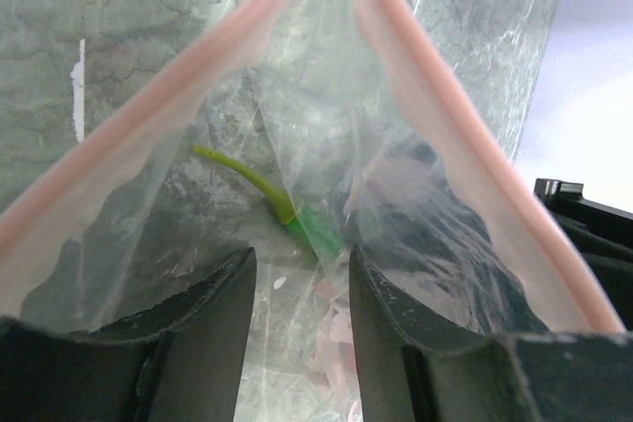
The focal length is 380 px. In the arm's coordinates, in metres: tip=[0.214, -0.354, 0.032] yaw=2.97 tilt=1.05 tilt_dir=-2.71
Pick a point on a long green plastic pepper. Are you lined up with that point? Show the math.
Long green plastic pepper: at (303, 223)
Where the gripper would land, going straight down: (265, 244)
Error right in the image ≈ 0.024 m
Error up in the image ≈ 0.002 m
Image right, in the arm's axes = (cos(yaw), sin(yaw)) = (cos(2.97), sin(2.97)) = (-0.985, 0.171)
Image up, in the arm's axes = (-sin(yaw), cos(yaw)) = (-0.171, -0.985)
Move = error right * image right + error up * image up = 0.024 * (-0.985, 0.171) + 0.002 * (-0.171, -0.985) = (-0.024, 0.002) m
Goal = tip + move = (0.214, -0.354) + (-0.024, 0.002) = (0.190, -0.352) m
Distance to move = sqrt((-0.024)^2 + 0.002^2) = 0.024 m
Lined up (within 0.02 m)? 0.024 >= 0.02, so no
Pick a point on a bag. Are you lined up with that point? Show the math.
Bag: at (324, 101)
Where the gripper would land, going straight down: (265, 244)
Error right in the image ≈ 0.038 m
Error up in the image ≈ 0.056 m
Image right, in the arm's axes = (cos(yaw), sin(yaw)) = (cos(2.97), sin(2.97)) = (-0.985, 0.171)
Image up, in the arm's axes = (-sin(yaw), cos(yaw)) = (-0.171, -0.985)
Move = error right * image right + error up * image up = 0.038 * (-0.985, 0.171) + 0.056 * (-0.171, -0.985) = (-0.047, -0.049) m
Goal = tip + move = (0.214, -0.354) + (-0.047, -0.049) = (0.167, -0.403) m
Distance to move = sqrt((-0.047)^2 + (-0.049)^2) = 0.068 m
Lined up (within 0.02 m)? 0.068 >= 0.02, so no
